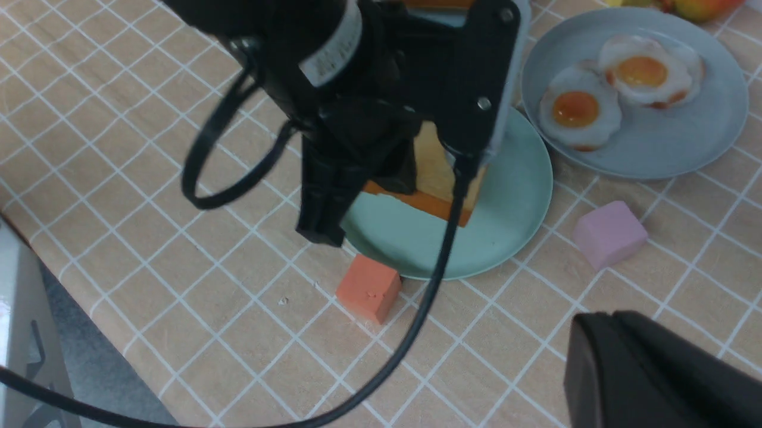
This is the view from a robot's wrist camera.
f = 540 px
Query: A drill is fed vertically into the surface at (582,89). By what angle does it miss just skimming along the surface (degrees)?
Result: 82°
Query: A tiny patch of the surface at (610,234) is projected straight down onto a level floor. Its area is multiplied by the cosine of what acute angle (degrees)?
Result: 1°
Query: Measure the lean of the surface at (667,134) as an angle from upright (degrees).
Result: 88°
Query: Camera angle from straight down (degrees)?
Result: 28°
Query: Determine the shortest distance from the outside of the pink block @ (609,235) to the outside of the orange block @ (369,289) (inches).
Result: 5 in
